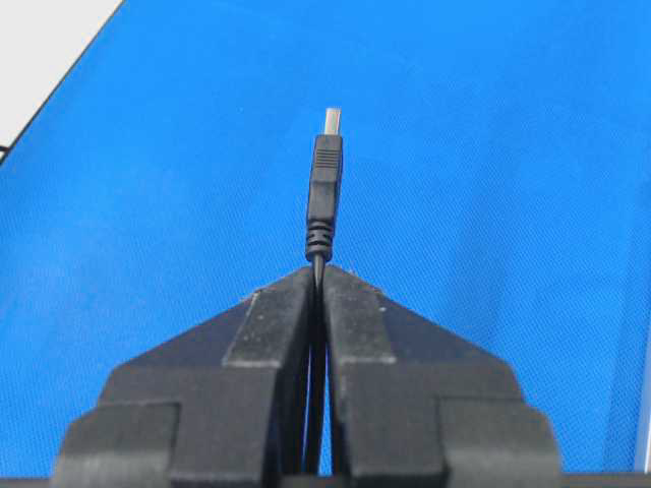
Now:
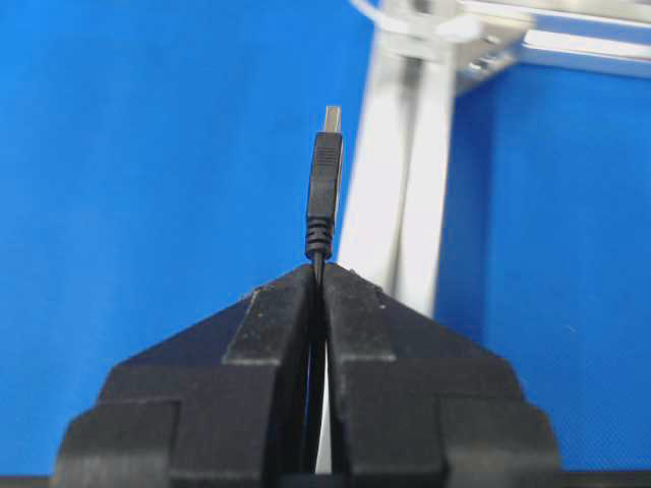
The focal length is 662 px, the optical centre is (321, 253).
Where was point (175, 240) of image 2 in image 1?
hidden
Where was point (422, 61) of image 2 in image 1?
out of view
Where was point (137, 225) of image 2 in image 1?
hidden
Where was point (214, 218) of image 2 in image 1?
[514, 344]
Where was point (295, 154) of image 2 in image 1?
[601, 286]
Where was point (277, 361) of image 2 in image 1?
on the gripper
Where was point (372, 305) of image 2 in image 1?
on the gripper
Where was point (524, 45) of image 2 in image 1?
out of view
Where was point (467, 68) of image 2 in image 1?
out of view
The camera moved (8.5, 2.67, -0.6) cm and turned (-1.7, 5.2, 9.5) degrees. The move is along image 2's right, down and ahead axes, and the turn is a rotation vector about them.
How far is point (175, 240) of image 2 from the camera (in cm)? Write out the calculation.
In image 1: hidden, so can't triangulate
Depth ≈ 22.8 cm
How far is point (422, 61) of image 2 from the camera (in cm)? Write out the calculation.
In image 1: out of view, so can't triangulate
Depth ≈ 23.0 cm
